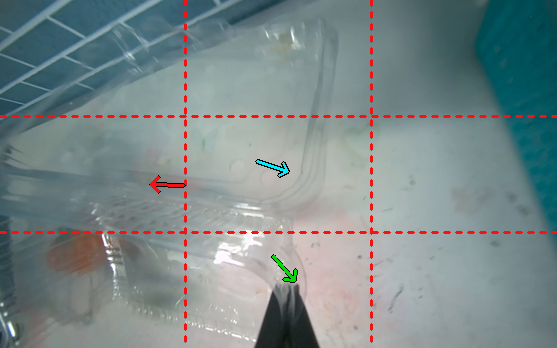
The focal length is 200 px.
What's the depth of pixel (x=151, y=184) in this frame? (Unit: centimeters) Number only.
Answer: 29.6
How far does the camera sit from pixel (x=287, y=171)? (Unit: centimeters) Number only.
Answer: 22.5
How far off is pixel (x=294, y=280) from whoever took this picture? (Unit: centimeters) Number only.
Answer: 21.6
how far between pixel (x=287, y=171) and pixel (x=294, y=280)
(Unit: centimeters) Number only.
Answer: 11.3
